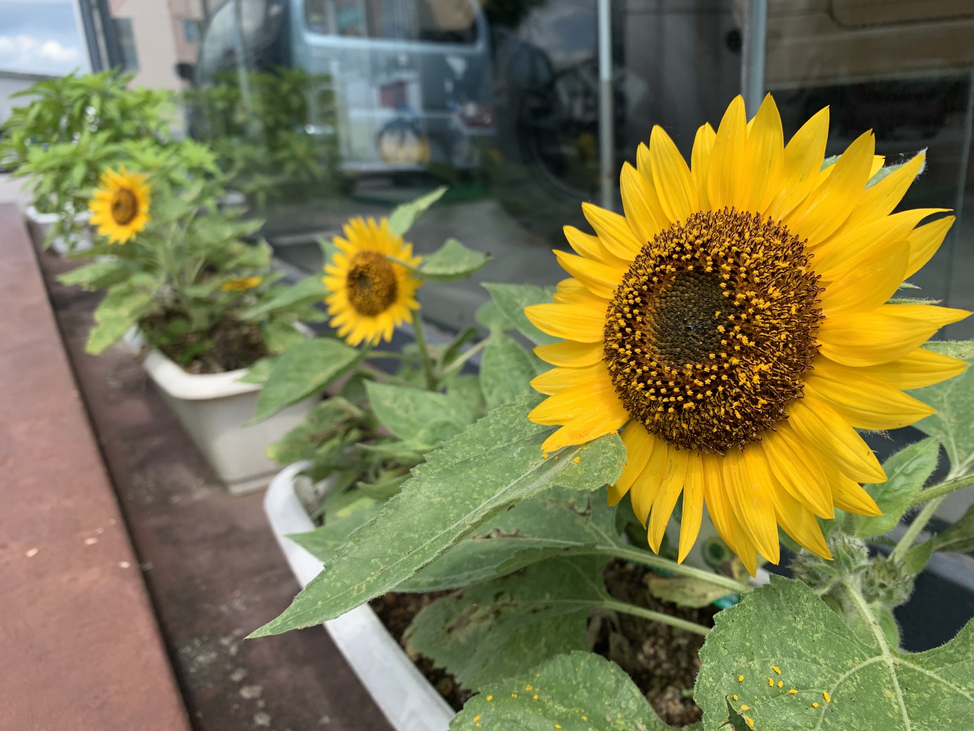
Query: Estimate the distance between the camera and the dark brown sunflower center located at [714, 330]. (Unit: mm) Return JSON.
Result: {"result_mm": 243}
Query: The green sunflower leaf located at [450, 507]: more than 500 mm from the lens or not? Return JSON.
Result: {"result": false}
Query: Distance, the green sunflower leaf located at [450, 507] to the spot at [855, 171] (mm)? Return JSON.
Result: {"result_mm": 147}
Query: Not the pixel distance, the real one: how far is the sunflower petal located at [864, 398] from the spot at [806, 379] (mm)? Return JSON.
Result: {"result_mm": 17}
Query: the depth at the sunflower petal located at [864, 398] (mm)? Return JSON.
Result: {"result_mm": 220}
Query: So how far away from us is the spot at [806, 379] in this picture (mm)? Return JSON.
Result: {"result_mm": 233}
